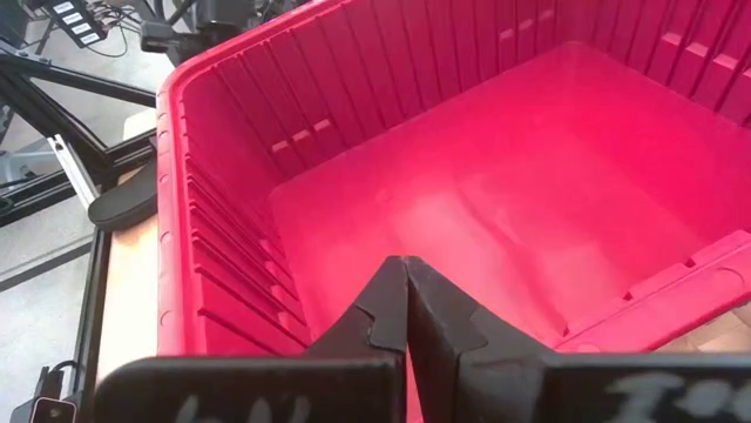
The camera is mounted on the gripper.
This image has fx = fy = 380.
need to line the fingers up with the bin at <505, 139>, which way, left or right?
right
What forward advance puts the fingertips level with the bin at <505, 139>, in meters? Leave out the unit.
0.417
